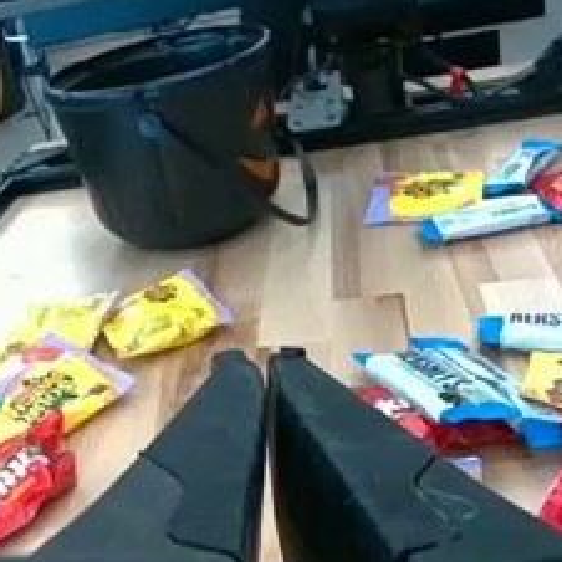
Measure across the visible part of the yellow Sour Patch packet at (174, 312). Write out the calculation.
Real size ≈ 7.2 cm
Edges: (109, 343), (211, 295)
Size in pixels = √((211 - 109)² + (343 - 295)²) = 113 px
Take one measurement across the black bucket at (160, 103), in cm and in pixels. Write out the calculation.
Real size ≈ 14.7 cm
Edges: (85, 179), (273, 116)
Size in pixels = √((273 - 85)² + (179 - 116)²) = 198 px
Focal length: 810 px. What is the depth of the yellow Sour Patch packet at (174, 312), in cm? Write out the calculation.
Distance = focal length × real size / size in pixels = 810 × 7.2 / 113 = 51.6 cm
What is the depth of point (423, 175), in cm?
62.4
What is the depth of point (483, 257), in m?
0.508
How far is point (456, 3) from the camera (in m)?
0.975
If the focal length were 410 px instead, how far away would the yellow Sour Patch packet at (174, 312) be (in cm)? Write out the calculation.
Distance = focal length × real size / size in pixels = 410 × 7.2 / 113 = 26.1 cm
